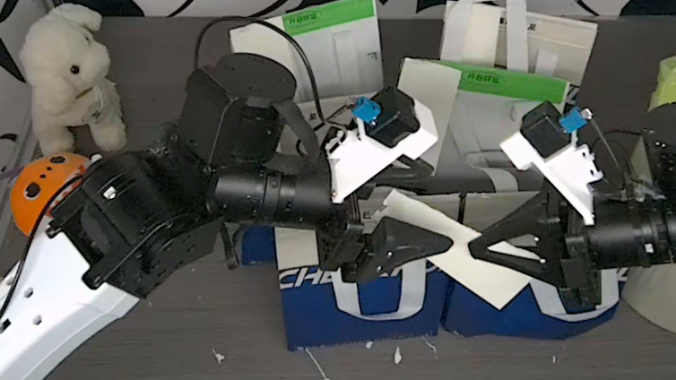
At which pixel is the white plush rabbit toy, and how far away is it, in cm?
(68, 64), 92.9 cm
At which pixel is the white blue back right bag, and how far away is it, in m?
(487, 23), 0.894 m
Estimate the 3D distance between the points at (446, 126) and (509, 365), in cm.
31.3
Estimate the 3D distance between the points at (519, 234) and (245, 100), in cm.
25.5
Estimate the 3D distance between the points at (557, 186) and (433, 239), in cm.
10.2
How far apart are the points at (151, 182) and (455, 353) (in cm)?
55.6
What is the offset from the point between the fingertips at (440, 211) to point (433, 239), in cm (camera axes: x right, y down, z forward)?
-1.1, 1.4, -4.6
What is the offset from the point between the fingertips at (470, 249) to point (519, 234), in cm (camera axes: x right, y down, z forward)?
3.4, -2.0, -3.5
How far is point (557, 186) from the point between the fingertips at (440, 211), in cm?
10.1
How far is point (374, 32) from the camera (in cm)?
93.0
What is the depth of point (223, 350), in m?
0.86
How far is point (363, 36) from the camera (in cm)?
92.7
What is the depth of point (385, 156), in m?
0.48
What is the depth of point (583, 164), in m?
0.52
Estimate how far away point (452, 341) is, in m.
0.87
